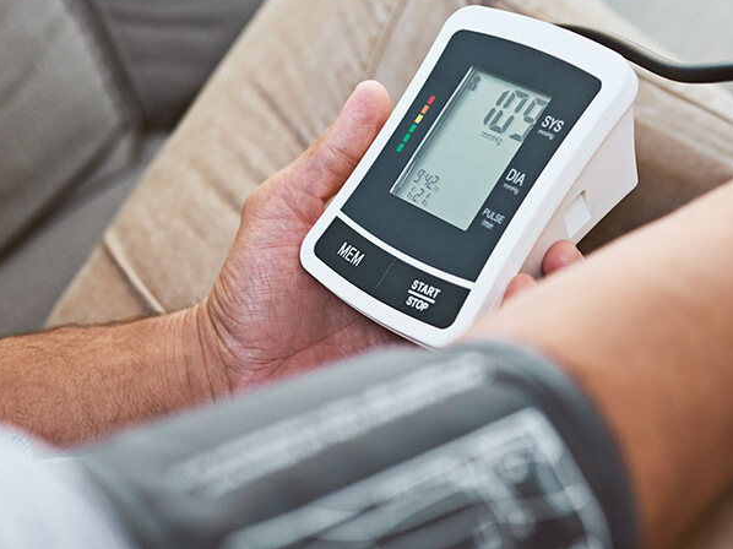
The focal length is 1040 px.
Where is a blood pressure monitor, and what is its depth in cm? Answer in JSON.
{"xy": [477, 173], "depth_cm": 40.6}
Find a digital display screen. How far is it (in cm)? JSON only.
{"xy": [468, 147], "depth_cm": 41.2}
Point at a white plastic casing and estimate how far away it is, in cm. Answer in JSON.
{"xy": [548, 199], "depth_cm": 38.2}
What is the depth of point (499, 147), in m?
0.404
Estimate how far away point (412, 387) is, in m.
0.258
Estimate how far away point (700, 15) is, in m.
0.568
